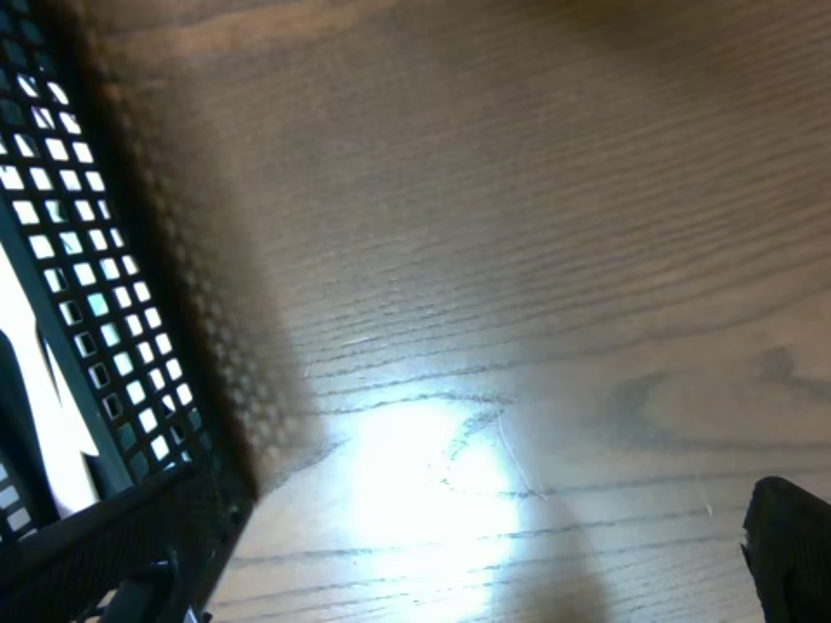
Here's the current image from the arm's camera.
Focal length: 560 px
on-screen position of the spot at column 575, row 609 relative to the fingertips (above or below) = below
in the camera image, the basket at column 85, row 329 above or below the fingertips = above
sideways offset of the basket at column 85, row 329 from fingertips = 13.9 cm to the left
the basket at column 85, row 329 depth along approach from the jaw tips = 10.3 cm
